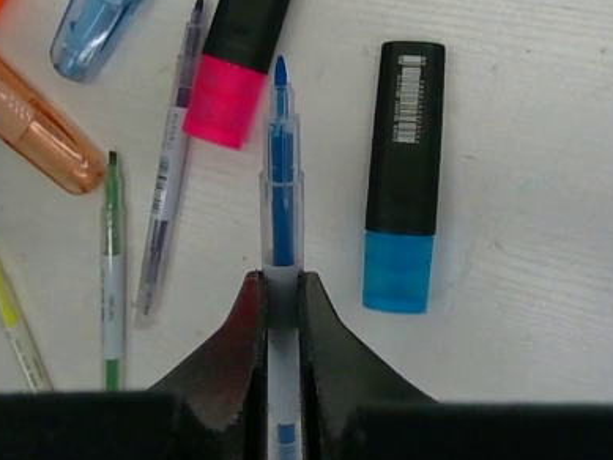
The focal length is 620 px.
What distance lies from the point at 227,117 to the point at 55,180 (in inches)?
3.27

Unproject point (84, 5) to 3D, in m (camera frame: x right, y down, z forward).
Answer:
(-0.089, -0.090, 0.242)

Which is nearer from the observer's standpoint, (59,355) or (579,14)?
(579,14)

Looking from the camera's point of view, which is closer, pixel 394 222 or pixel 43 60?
pixel 394 222

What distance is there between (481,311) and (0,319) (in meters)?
0.218

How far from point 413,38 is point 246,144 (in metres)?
0.079

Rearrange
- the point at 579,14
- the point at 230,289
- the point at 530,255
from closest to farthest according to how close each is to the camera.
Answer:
the point at 579,14, the point at 530,255, the point at 230,289

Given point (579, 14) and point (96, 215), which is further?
point (96, 215)

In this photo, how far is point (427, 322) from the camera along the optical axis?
262mm

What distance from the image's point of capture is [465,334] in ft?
0.856

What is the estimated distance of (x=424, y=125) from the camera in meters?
0.232

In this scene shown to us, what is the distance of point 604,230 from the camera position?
9.61 inches

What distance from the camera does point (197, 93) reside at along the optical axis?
0.241 meters

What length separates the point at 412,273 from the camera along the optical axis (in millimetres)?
243

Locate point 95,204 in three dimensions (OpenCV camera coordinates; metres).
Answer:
(-0.094, -0.012, 0.272)

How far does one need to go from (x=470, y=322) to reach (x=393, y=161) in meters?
0.077

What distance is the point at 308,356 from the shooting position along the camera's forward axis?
9.4 cm

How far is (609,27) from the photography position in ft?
0.748

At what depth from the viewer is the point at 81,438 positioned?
0.033 m

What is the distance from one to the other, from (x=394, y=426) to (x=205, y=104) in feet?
0.719

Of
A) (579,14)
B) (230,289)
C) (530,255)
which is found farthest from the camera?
(230,289)

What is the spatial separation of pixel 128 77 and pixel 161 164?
0.133ft

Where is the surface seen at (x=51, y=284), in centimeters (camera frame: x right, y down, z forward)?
(-11.8, 2.5, 28.4)
